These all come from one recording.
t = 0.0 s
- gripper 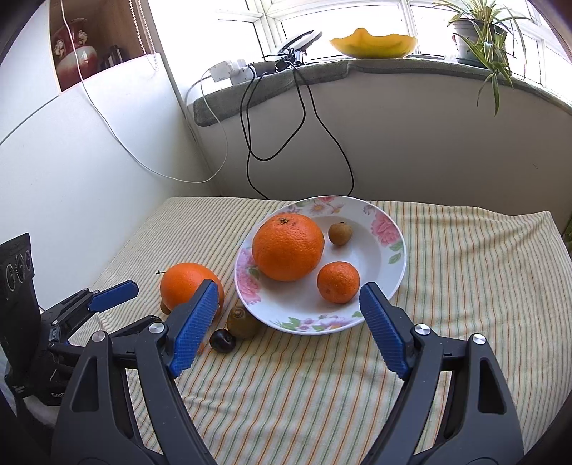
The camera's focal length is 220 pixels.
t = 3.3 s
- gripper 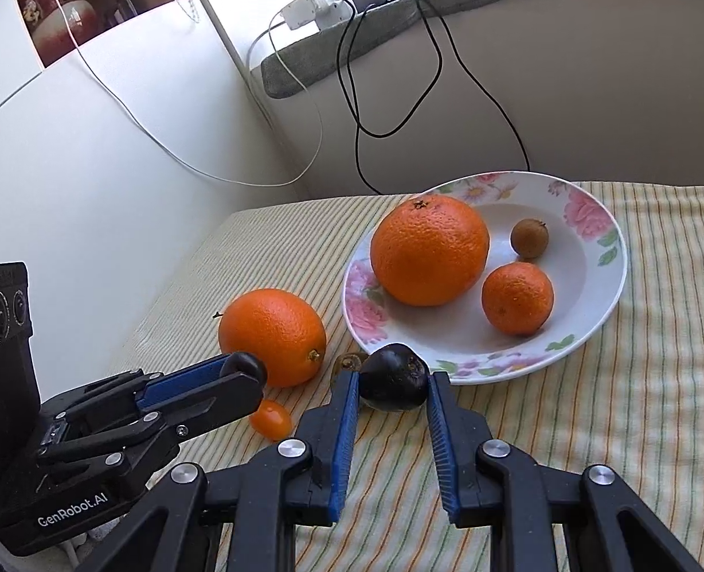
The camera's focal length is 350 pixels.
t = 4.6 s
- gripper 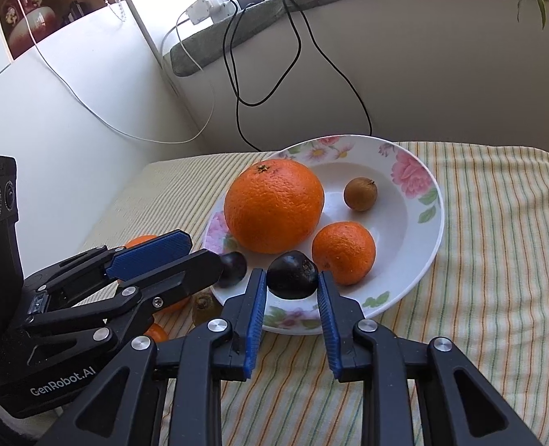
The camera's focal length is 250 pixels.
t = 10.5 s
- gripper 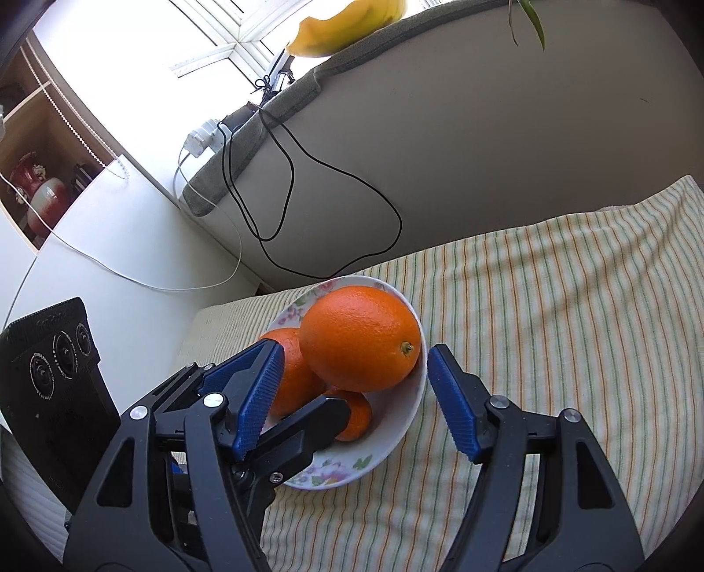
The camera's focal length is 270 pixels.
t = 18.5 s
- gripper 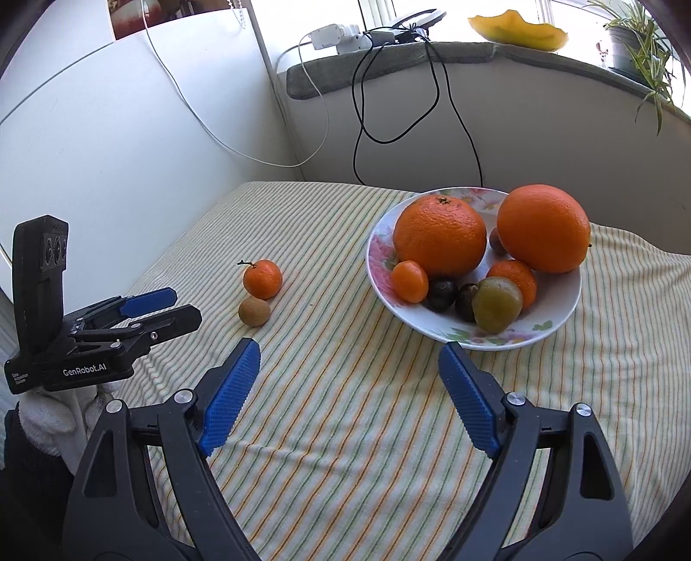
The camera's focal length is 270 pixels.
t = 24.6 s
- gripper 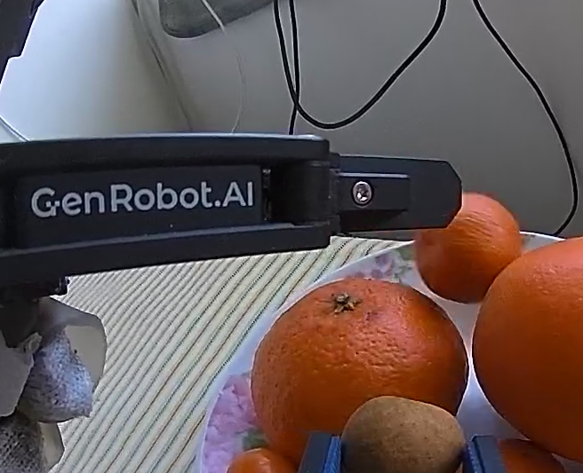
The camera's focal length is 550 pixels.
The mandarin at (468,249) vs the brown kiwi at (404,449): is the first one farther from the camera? Yes
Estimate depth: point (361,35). 440 mm
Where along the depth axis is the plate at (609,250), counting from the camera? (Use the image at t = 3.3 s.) 157 mm
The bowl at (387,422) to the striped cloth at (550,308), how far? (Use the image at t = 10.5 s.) 128 mm
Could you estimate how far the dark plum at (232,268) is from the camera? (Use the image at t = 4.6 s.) 156 mm
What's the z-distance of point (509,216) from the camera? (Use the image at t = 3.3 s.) 234 mm
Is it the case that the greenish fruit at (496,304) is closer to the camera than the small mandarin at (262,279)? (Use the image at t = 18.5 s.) Yes
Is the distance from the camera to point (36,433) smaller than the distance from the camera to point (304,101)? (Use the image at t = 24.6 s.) Yes
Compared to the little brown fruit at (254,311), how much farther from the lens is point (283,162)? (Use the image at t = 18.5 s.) 364 mm
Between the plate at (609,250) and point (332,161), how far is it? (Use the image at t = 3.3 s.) 518 mm
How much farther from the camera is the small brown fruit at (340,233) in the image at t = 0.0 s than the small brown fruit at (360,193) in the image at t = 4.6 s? 60 mm
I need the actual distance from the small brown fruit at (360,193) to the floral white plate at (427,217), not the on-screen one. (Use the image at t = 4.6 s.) 55 mm
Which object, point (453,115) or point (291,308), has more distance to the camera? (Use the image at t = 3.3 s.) Point (453,115)
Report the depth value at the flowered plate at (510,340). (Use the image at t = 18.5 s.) 130 mm
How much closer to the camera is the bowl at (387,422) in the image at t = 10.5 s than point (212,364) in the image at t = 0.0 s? 32 mm
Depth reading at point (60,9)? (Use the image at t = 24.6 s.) 506 mm
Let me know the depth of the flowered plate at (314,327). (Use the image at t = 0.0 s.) 162 mm
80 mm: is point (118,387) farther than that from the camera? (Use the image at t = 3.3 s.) Yes
